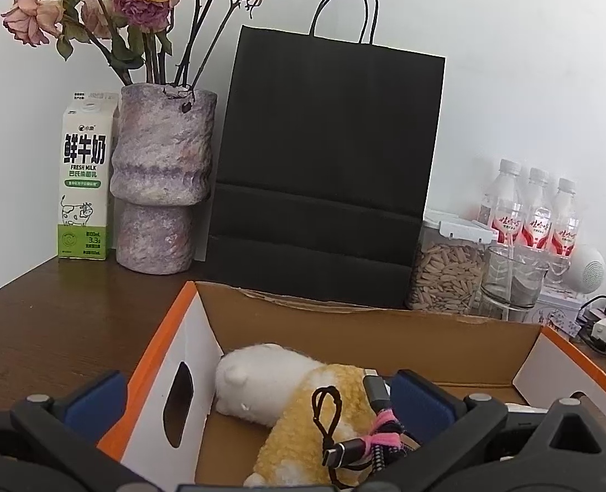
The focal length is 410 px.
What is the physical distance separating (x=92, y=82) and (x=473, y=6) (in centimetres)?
61.2

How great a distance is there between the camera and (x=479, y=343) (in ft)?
1.137

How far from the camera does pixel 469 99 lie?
57.3 cm

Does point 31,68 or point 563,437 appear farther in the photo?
point 31,68

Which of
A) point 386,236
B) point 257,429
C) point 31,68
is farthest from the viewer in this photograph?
point 31,68

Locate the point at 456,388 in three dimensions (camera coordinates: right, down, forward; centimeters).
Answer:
(14.7, 13.0, 35.2)

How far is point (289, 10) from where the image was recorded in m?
0.538

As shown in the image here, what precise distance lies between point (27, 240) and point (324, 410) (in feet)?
2.131

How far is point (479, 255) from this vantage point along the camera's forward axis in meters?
0.511

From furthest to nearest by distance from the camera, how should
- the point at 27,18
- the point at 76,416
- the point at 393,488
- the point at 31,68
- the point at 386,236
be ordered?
the point at 31,68, the point at 386,236, the point at 27,18, the point at 76,416, the point at 393,488

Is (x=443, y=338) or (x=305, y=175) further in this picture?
(x=305, y=175)

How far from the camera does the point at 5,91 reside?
0.547 meters

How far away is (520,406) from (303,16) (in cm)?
55.7

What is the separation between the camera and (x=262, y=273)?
0.509 meters

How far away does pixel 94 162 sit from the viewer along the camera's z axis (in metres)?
0.494

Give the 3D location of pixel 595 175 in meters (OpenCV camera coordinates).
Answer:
(0.529, -0.133, 0.600)

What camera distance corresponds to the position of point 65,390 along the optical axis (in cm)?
25.6

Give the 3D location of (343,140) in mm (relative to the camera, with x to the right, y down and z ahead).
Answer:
(49, -125, 480)

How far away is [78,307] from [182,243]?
17.7cm

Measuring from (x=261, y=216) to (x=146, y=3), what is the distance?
0.926 feet

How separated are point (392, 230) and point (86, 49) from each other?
539 millimetres

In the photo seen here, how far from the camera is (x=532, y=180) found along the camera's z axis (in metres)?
0.578
